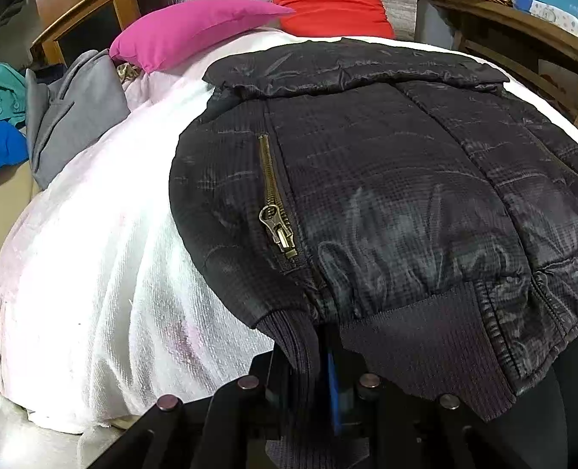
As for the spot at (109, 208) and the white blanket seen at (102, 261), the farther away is the spot at (109, 208).
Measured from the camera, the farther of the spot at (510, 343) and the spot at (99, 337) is the spot at (99, 337).
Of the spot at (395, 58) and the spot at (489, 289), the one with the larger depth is the spot at (395, 58).
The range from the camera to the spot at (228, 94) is 283 millimetres.
